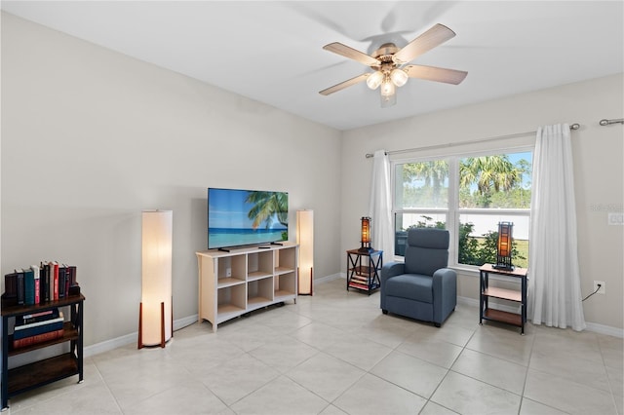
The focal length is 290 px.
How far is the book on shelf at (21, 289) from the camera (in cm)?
196.8
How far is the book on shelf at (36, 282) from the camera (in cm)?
202.5
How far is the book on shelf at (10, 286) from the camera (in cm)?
196.8
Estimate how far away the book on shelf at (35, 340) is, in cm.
202.1
